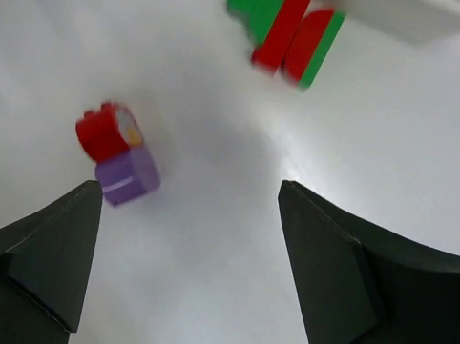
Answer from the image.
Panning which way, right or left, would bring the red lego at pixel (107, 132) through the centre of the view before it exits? left
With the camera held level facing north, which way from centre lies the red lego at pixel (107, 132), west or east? west
